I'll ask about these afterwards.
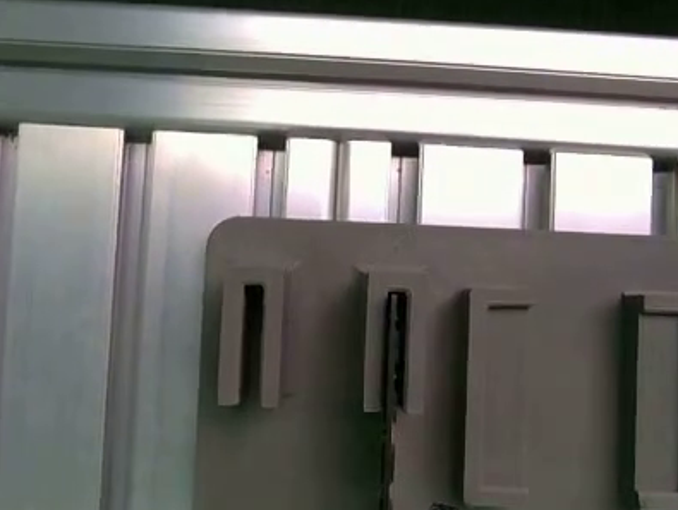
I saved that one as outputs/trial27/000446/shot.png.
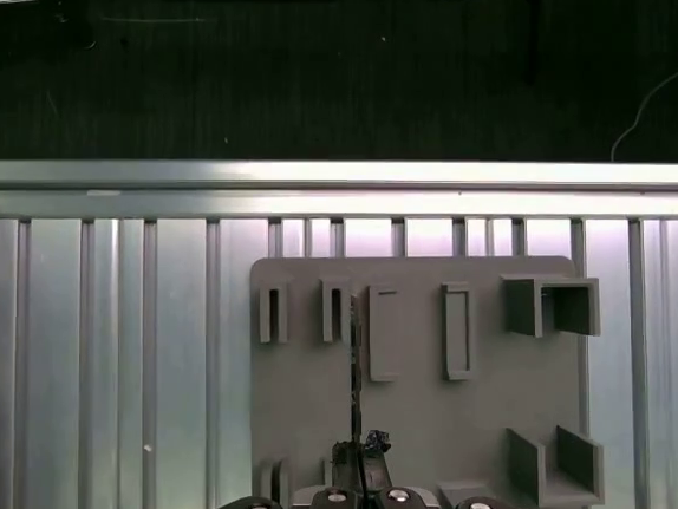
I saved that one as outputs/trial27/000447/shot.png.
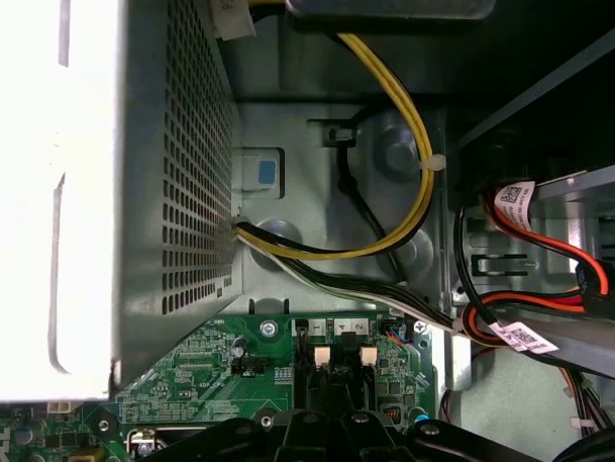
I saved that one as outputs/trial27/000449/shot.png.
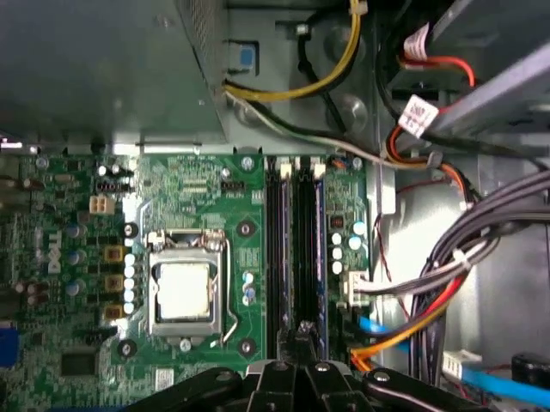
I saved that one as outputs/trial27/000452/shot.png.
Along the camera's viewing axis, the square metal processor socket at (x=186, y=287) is 21.2 cm out.
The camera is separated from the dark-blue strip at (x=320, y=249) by 20.4 cm.
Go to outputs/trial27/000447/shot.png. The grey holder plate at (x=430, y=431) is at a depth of 29.1 cm.
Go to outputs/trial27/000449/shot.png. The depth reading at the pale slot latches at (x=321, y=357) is 17.5 cm.
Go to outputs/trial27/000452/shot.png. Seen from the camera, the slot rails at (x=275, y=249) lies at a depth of 21.8 cm.
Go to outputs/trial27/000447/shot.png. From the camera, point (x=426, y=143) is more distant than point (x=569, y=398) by 84.1 cm.
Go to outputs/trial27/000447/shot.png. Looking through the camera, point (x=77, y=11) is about 109.6 cm away.
